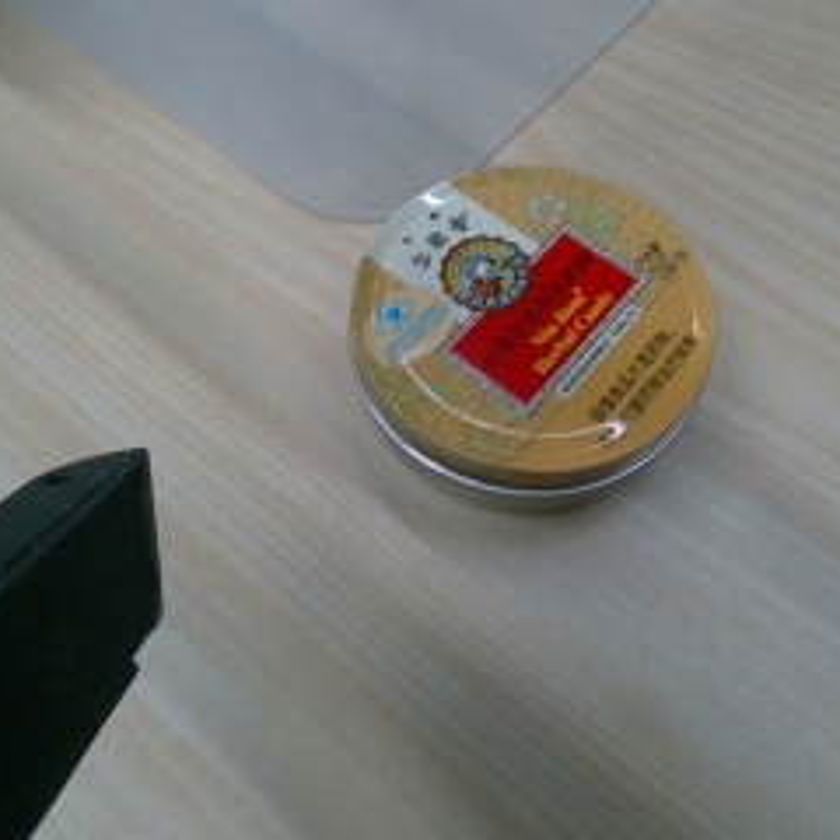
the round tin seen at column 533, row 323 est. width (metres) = 0.068
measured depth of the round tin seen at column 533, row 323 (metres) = 0.144
